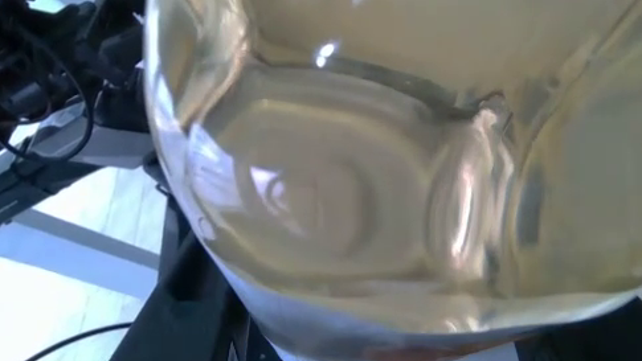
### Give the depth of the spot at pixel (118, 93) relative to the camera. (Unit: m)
0.425 meters.

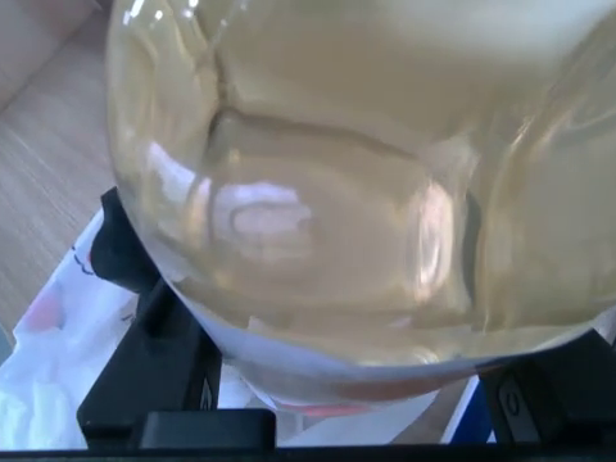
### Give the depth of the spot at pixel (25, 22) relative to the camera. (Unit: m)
0.499 meters.

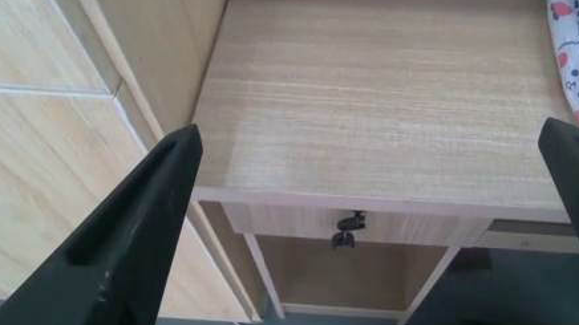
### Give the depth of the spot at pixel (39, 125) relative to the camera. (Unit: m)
0.364 meters.

